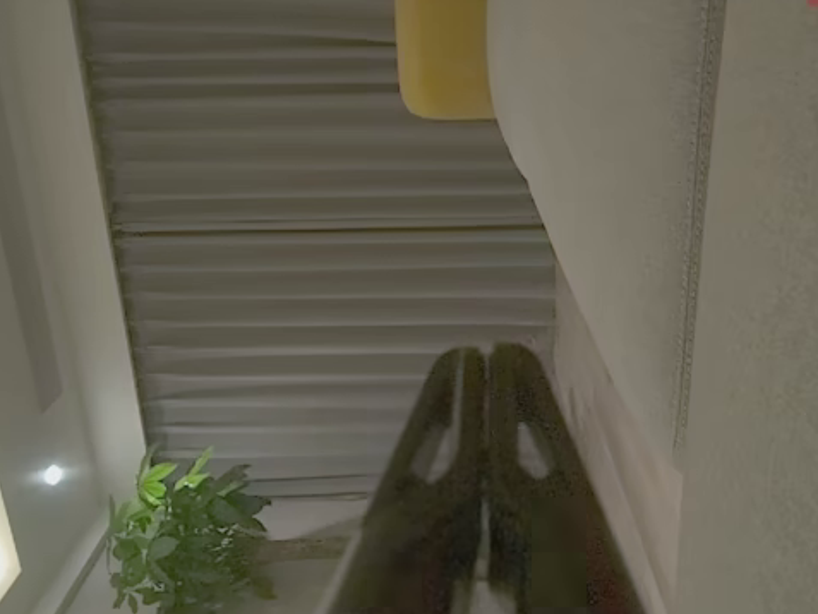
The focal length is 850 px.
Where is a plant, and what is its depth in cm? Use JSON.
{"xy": [182, 525], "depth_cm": 336.5}
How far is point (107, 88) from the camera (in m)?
3.57
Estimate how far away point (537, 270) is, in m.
3.88
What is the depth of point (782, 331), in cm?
29.0
